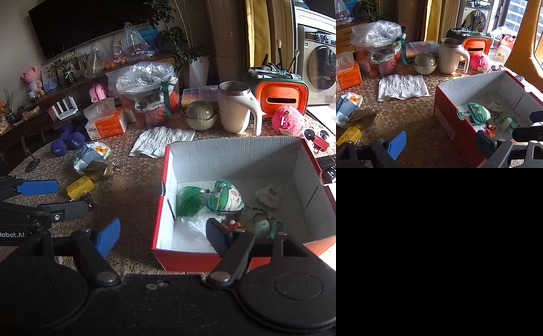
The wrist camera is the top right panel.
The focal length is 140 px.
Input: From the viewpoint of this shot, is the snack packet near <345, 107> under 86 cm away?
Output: yes
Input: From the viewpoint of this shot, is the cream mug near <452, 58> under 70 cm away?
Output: yes
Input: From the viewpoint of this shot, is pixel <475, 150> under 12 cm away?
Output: no
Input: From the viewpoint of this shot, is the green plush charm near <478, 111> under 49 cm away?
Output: yes
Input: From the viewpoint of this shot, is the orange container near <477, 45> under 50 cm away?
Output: no
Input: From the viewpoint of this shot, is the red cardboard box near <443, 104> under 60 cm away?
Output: yes
